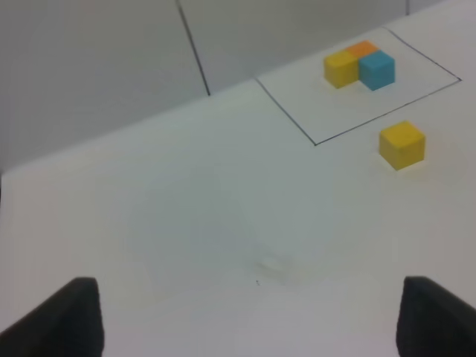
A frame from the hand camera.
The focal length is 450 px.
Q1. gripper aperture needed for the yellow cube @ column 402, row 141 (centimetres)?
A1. 6 cm.

